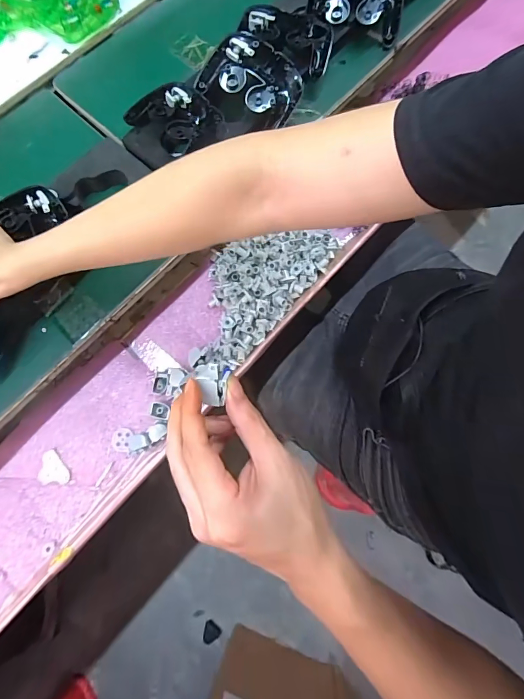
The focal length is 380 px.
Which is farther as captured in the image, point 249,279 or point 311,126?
point 249,279

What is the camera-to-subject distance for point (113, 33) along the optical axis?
1.715 ft

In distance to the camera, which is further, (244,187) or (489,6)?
(489,6)

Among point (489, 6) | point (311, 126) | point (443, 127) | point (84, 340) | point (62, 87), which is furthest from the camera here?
point (489, 6)

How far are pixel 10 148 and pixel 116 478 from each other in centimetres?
50.1

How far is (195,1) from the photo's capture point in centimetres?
54.9

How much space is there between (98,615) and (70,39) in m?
1.349

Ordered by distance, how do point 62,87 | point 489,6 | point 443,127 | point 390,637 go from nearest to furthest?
point 443,127 < point 390,637 < point 62,87 < point 489,6

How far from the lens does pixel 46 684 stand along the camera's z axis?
107.8 cm

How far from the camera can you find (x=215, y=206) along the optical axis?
27.1 centimetres

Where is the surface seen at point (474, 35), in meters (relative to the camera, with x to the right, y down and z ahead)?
(0.383, -0.568, 0.601)

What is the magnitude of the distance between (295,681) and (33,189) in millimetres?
951

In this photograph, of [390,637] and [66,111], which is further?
[66,111]

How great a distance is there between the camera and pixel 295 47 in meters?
0.446

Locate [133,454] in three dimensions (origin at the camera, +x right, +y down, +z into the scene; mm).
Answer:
(-169, 119, 517)

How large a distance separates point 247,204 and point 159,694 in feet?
3.866

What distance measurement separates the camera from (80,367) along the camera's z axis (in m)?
0.540

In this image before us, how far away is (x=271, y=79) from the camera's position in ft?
1.478

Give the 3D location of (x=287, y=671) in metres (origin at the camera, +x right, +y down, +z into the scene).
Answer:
(0.032, 0.554, 0.886)

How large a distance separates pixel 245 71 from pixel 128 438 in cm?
50.5

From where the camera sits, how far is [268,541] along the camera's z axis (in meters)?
0.282

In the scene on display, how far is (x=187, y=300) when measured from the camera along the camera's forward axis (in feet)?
1.785

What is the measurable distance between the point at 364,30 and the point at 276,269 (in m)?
0.393
